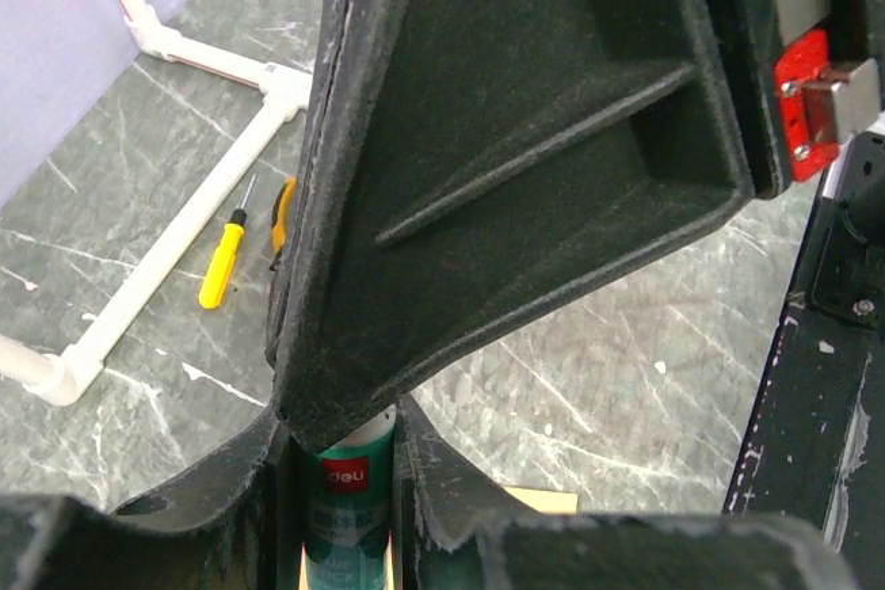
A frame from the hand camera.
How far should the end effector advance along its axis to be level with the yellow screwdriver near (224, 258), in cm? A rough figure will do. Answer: Approximately 30 centimeters.
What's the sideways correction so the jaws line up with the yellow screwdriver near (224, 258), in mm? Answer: 134 millimeters to the left or so.
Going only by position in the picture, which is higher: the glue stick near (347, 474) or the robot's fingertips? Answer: The robot's fingertips are higher in the picture.
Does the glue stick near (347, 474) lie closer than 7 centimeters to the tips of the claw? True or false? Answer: true
